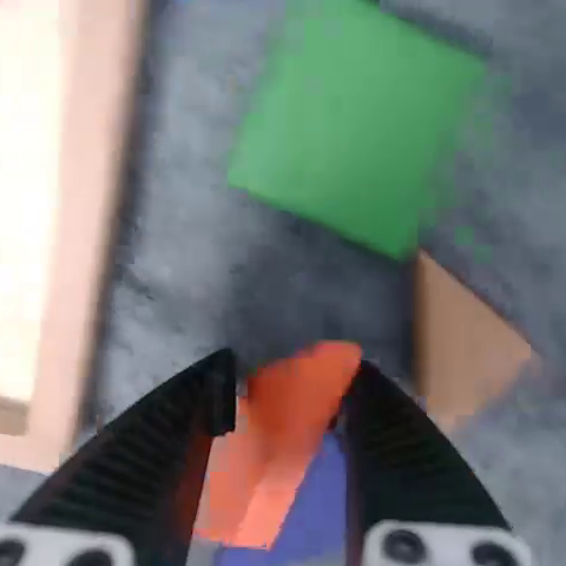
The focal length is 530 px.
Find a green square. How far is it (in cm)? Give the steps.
Location: (361, 130)
Edge pixels: (260, 82), (451, 155)
Size in the image = √((451 - 260)² + (155 - 82)²) = 204 px
True size ≈ 3.4 cm
Depth = focal length · true size / size in the image = 530 · 3.4 / 204 = 8.8 cm
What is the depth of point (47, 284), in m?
0.104
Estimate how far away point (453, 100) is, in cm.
8.6
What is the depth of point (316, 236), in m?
0.108
